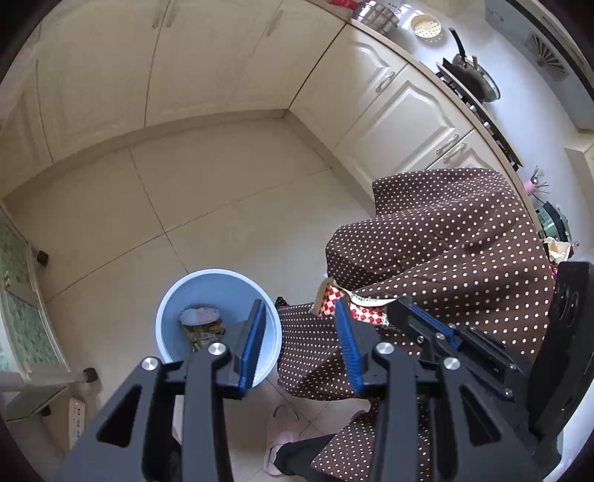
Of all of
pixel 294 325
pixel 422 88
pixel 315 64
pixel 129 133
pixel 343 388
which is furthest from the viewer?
pixel 315 64

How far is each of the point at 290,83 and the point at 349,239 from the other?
42.05 inches

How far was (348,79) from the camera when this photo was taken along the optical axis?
0.907 meters

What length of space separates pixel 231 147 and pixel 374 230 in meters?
0.860

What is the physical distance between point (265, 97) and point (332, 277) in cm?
105.5

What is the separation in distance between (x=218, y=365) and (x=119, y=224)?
0.765 m

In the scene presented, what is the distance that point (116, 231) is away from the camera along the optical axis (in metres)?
0.566

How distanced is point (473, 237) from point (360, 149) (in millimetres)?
1007

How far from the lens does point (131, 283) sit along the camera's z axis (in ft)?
1.764

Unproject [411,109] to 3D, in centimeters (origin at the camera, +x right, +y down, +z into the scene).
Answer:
(50.4, -62.0, 79.4)

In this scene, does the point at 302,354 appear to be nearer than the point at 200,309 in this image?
Yes

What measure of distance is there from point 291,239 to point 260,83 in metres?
0.784

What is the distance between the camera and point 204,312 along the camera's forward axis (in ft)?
1.831

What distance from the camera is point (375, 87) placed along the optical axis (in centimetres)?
84.5

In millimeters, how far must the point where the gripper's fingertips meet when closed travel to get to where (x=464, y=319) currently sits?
192

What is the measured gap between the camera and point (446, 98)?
2.156 ft

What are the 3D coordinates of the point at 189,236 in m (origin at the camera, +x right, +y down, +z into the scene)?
(-0.364, -0.037, 0.696)

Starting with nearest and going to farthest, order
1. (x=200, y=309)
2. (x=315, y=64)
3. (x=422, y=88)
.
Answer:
(x=200, y=309) → (x=422, y=88) → (x=315, y=64)

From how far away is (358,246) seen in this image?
1.296 ft

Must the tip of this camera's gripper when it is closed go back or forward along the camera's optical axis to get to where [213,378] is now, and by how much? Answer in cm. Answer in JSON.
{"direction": "back", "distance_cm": 6.4}

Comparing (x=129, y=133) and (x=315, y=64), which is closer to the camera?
(x=129, y=133)

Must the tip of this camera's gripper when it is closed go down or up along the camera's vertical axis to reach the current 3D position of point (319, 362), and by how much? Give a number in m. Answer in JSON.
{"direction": "down", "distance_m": 0.142}

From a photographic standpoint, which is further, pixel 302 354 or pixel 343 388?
pixel 302 354

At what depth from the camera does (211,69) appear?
0.645 metres

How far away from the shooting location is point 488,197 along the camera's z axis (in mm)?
214

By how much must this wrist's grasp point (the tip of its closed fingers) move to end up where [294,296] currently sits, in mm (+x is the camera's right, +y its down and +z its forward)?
(-14, 137, 663)

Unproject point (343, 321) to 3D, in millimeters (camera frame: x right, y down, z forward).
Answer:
(21, 36, 105)
